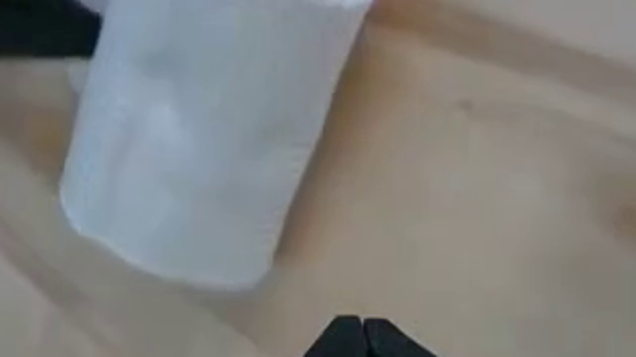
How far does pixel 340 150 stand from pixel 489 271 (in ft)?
0.146

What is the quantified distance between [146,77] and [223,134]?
0.020m

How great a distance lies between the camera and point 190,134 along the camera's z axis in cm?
14.2

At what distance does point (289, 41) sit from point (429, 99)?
0.103ft

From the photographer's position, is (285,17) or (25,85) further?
(25,85)

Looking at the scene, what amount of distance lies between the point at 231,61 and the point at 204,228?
0.128ft

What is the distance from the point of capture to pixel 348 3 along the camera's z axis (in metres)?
0.135

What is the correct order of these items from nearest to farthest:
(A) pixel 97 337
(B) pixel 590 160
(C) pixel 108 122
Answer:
1. (B) pixel 590 160
2. (C) pixel 108 122
3. (A) pixel 97 337

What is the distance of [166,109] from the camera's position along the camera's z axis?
14.1 cm

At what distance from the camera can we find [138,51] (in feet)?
0.457

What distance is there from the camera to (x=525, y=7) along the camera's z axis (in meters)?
0.125

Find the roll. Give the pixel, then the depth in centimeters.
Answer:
(210, 89), 13.8 centimeters

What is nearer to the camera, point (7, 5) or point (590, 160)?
point (590, 160)

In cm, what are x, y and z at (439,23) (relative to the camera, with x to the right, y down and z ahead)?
(2.4, -3.1, 13.6)

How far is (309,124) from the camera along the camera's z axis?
0.481 feet

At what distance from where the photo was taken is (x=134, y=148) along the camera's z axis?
0.145 m

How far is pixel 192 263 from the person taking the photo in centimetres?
15.2

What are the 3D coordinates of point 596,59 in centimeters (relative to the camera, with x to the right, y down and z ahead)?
(4.9, -2.1, 11.8)
